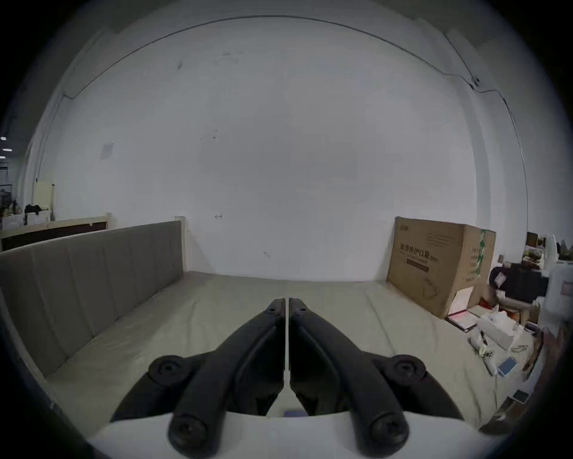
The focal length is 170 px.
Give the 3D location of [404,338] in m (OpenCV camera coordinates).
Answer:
(0.470, 0.434, 0.481)

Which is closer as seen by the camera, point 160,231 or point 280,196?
point 160,231

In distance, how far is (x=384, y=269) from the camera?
1147mm

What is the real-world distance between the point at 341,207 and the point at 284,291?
64.5 centimetres

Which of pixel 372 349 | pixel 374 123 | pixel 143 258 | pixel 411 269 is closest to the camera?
pixel 372 349

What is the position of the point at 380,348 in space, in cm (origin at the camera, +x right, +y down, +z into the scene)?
(33.7, 42.5, 45.2)

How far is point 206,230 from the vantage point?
3.479 ft

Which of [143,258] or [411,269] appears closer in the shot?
[143,258]

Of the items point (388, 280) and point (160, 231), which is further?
point (388, 280)

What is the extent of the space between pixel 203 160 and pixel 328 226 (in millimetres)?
958

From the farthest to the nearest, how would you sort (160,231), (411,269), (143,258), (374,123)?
(374,123) → (411,269) → (160,231) → (143,258)

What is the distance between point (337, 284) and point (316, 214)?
0.490m

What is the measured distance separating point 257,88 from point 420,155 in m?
1.395

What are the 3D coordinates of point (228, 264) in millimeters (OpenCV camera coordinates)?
(-397, 228, 1090)

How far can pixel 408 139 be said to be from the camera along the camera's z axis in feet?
3.362

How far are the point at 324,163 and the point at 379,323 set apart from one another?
968 millimetres

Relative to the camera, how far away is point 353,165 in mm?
1050

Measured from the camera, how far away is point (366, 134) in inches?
40.24

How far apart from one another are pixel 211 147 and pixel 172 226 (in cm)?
57.8

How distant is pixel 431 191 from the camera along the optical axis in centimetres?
107.7

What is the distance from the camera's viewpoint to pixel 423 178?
1.066m

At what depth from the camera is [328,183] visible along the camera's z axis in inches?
41.73

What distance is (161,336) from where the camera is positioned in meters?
0.410
